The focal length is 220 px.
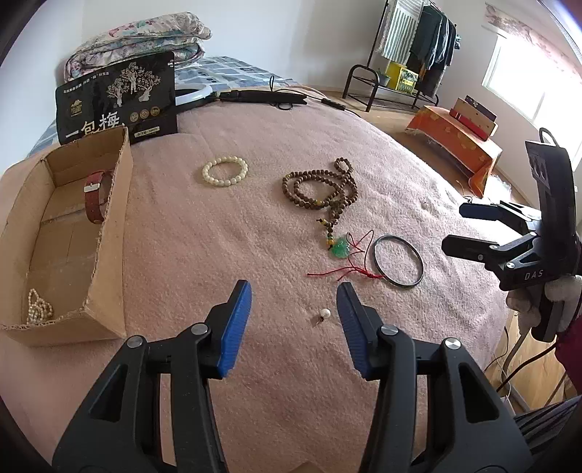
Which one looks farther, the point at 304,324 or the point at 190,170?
the point at 190,170

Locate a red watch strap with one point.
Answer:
(95, 198)

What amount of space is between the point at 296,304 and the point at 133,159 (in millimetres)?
309

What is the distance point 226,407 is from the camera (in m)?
0.115

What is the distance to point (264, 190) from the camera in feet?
0.853

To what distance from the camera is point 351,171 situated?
30.4cm

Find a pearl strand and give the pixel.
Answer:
[38,309]

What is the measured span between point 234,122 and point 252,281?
0.320 metres

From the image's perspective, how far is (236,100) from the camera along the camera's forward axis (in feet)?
1.484

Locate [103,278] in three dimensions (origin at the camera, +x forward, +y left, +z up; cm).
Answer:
(10.7, 12.6, -3.3)

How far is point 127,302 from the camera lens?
0.477 ft

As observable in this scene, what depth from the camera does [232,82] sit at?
0.618 m

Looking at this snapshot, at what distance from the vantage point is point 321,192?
10.92 inches

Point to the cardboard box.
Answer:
(108, 254)

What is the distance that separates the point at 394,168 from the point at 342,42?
2007 millimetres

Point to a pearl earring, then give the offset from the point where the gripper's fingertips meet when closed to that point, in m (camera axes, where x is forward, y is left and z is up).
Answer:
[324,312], offset (0.044, -0.027, -0.033)

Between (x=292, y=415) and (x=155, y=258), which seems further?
(x=155, y=258)

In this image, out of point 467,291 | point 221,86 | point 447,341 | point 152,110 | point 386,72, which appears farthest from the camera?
point 386,72

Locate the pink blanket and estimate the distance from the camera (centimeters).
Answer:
(226, 226), 21.8 centimeters

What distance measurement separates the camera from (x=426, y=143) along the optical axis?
56.67 inches

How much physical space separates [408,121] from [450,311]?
2.212 meters

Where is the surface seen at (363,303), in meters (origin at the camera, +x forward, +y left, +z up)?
(0.189, -0.065, -0.067)
